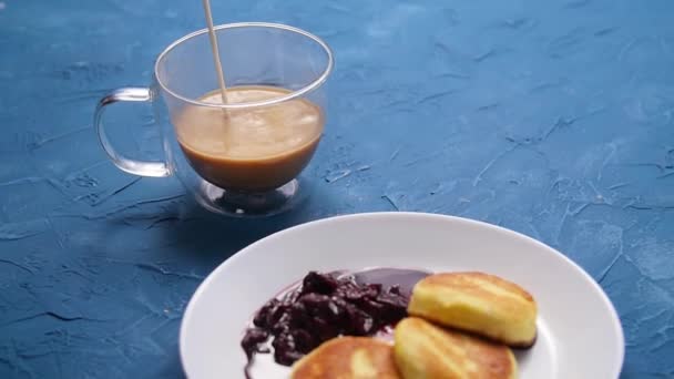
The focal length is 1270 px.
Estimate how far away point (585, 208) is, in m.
0.686
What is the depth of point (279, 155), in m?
0.676
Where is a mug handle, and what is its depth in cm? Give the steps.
Pixel: (108, 145)
Opposite edges: (112, 91), (141, 175)
Size in pixels = sqrt((141 - 112)^2 + (175 - 91)^2) = 89 px
Actual size: about 4.9 cm
Distance = focal length * actual size / size in pixels = 1270 * 4.9 / 89 = 69.9 cm
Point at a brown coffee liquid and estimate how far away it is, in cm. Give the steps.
Pixel: (249, 139)
Opposite edges: (179, 142), (319, 135)
Size in pixels = sqrt((319 - 179)^2 + (142 - 135)^2) = 140 px
Actual size: about 7.5 cm
Distance = focal length * actual size / size in pixels = 1270 * 7.5 / 140 = 68.0 cm
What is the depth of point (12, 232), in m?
0.679
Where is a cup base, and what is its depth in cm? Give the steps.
Pixel: (248, 201)
Opposite edges: (196, 200), (296, 200)
Size in pixels = 296 - 196 = 100 px
Actual size: about 5.5 cm
Distance = focal length * actual size / size in pixels = 1270 * 5.5 / 100 = 69.8 cm
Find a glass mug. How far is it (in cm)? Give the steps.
Pixel: (234, 126)
Opposite edges: (125, 171), (332, 60)
Size in pixels = sqrt((332 - 125)^2 + (171 - 60)^2) = 235 px
Actual size: about 12.8 cm
Distance = focal length * actual size / size in pixels = 1270 * 12.8 / 235 = 69.2 cm
